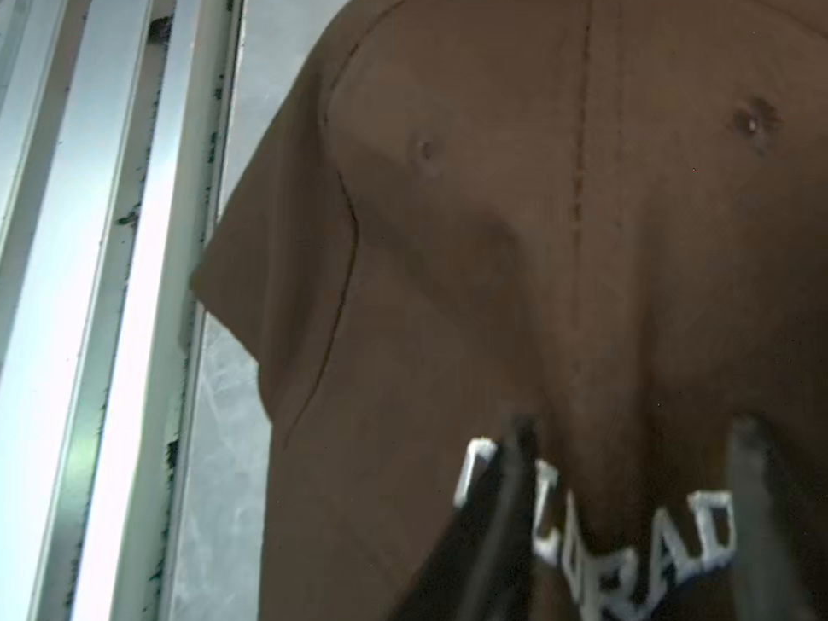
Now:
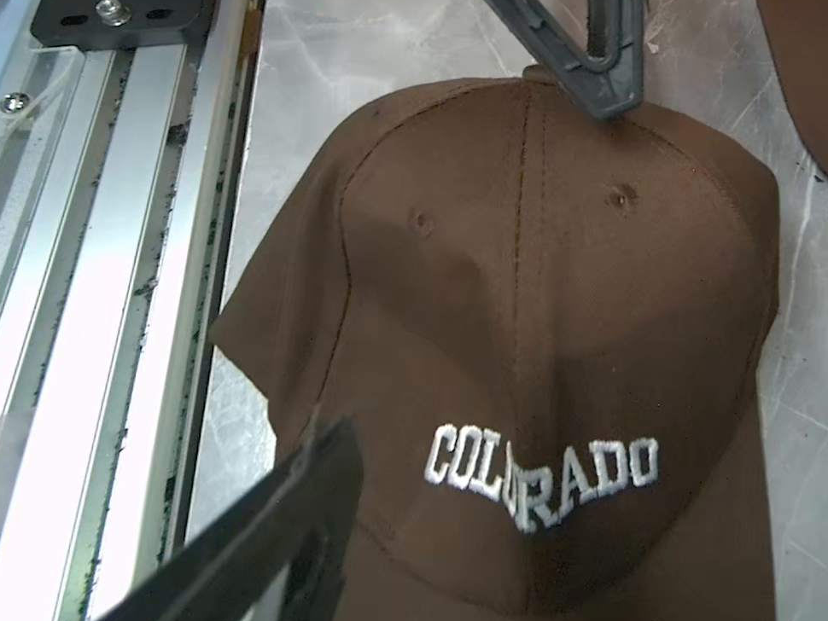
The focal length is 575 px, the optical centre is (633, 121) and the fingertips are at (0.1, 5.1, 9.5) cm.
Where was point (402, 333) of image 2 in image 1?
[424, 299]
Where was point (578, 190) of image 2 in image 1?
[678, 107]
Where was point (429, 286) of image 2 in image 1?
[451, 248]
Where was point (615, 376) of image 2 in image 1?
[731, 407]
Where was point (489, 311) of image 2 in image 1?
[535, 307]
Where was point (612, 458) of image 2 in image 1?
[722, 515]
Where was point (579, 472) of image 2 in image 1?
[674, 541]
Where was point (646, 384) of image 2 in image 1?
[776, 410]
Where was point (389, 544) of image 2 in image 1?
[405, 586]
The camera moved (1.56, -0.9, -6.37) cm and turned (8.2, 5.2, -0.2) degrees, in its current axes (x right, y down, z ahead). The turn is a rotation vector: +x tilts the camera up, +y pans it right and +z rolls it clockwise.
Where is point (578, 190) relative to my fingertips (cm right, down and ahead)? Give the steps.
In image 1: (678, 107)
Lens distortion: small
Without the rotation = (678, 107) rotated by (-8.2, -5.2, 0.2) degrees = (626, 190)
Shift in x = 626 - 578 = 48 px
Pixels from centre = 626 - 633 = -7 px
Depth = (focal length * move right - pixels from centre * move ahead) / shift = (575 * 1.56 - (-7) * (-6.37)) / 48 = (897 - 44.59) / 48 = 852.41 / 48 = 17.8 cm
Right of the camera = (x - centre x) * depth / focal length = (578 - 633) * 17.8 / 575 = -1.7 cm
Down from the camera = (y - centre y) * depth / focal length = (190 - 121) * 17.8 / 575 = 2.1 cm
Offset = (right, down, depth) - fingertips = (-1.7, 2.1, 17.8) - (0.1, 5.1, 9.5) = (-1.8, -3.0, 8.3) cm
Between the fingers? no
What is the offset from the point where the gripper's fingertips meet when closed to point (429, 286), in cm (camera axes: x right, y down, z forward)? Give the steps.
In image 1: (451, 248)
Lens distortion: small, but non-square pixels can throw off triangulation
Depth by eye ~ 16.3 cm
Right of the camera ~ -5.8 cm
Down from the camera ~ 4.4 cm
Offset = (right, down, depth) - fingertips = (-5.8, 4.4, 16.3) - (0.1, 5.1, 9.5) = (-5.9, -0.7, 6.8) cm
Between the fingers? no
